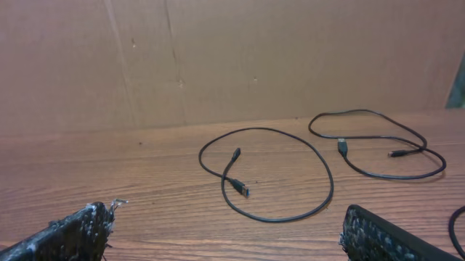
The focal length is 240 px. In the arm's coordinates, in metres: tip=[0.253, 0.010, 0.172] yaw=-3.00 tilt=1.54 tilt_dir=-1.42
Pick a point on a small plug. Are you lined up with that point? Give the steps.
Small plug: pixel (240, 185)
Going straight down, the gripper lands: below the picture
Error right in the picture ≈ -0.003 m
Error up in the picture ≈ 0.232 m
Picture right, in the arm's axes = (cos(yaw), sin(yaw)) = (cos(-3.00), sin(-3.00)) = (-0.990, -0.141)
Picture up, in the arm's axes = (-sin(yaw), cos(yaw)) = (0.141, -0.990)
Move = error right * picture right + error up * picture up = -0.003 * (-0.990, -0.141) + 0.232 * (0.141, -0.990) = (0.036, -0.229) m
Goal = tip + move = (0.253, 0.010) + (0.036, -0.229) = (0.289, -0.219) m
Distance to move = sqrt(0.036^2 + (-0.229)^2) = 0.232 m
Lined up (within 0.02 m)? 0.232 >= 0.02, so no
